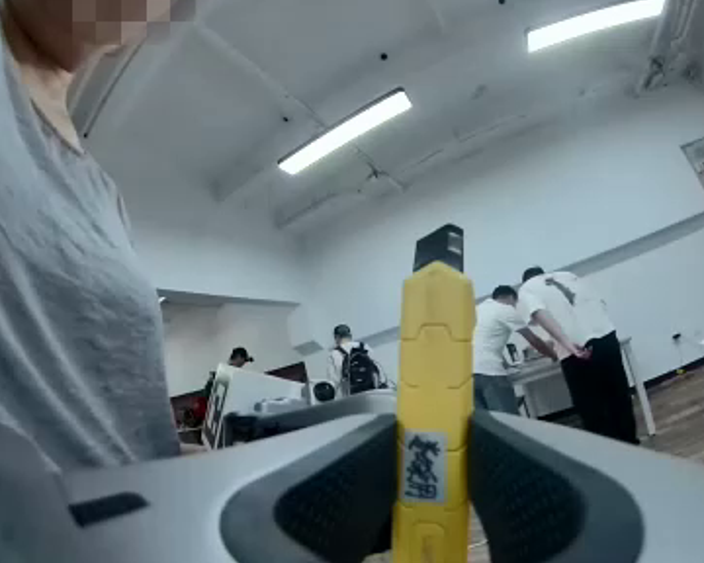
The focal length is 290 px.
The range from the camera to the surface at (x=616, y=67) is 68 in.
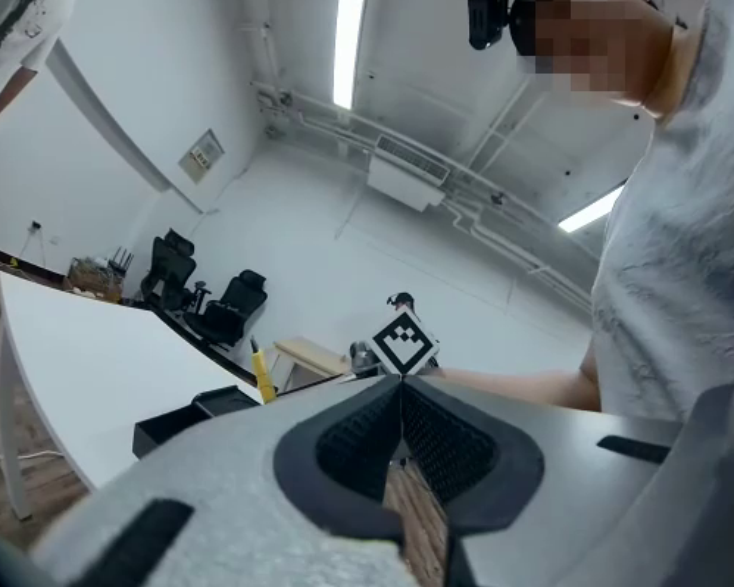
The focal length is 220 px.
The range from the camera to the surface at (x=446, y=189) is 97 in.
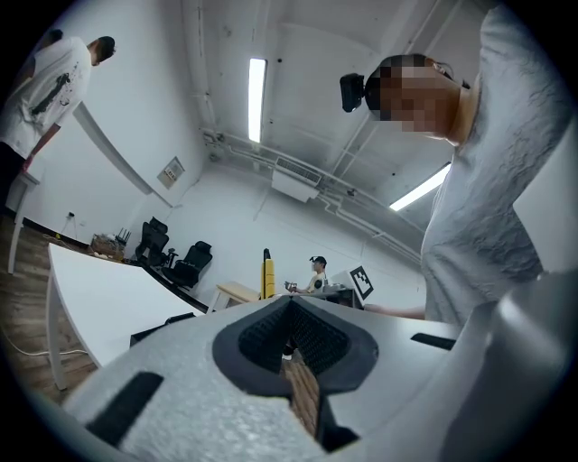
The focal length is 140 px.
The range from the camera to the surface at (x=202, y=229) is 102 in.
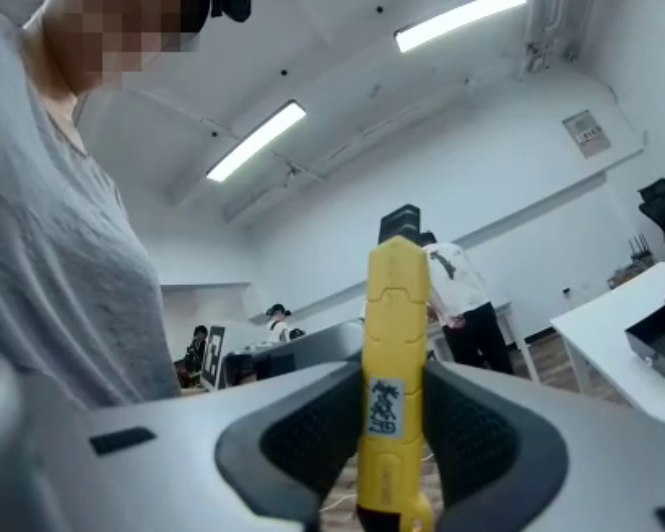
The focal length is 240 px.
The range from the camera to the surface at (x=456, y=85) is 81 in.
